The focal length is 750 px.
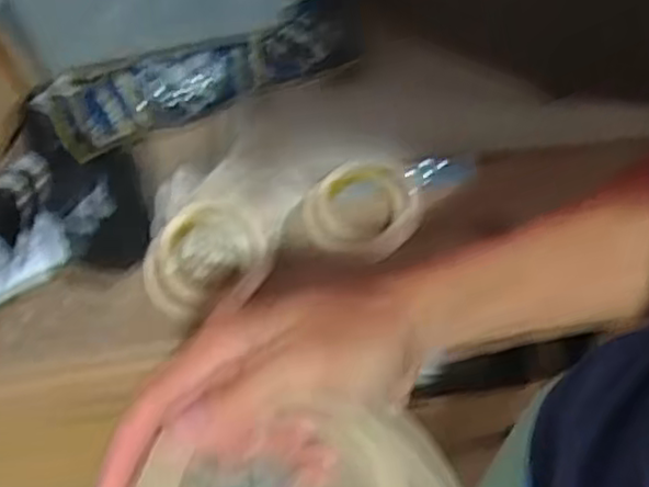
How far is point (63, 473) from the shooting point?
106.1 cm

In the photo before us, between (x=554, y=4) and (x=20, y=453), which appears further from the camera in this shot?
(x=20, y=453)

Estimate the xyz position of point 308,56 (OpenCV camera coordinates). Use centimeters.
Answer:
(-1.7, -21.0, 83.1)

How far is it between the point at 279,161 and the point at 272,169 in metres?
0.010

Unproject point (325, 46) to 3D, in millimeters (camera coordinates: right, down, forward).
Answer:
(1, -222, 833)

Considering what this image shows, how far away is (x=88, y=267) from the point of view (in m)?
0.725

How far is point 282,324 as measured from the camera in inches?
12.94

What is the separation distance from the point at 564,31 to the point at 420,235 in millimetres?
306

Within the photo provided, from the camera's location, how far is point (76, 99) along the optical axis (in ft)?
2.643

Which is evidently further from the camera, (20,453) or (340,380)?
(20,453)

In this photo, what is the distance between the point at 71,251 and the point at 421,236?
335 millimetres

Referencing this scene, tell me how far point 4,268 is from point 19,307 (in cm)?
4.4

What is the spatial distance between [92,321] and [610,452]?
18.15 inches

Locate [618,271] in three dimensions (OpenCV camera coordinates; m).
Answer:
(0.154, 0.015, 0.384)

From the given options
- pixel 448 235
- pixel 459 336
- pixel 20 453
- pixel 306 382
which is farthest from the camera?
pixel 20 453

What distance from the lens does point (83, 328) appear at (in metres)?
0.703

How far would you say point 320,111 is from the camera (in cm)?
76.3

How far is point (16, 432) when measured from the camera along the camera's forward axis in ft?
3.299

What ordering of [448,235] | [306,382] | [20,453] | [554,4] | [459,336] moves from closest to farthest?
[306,382] → [459,336] → [448,235] → [554,4] → [20,453]

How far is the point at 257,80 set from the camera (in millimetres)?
813

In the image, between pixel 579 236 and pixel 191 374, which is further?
pixel 579 236

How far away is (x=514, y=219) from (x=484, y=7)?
24.3 cm

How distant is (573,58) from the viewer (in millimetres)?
834
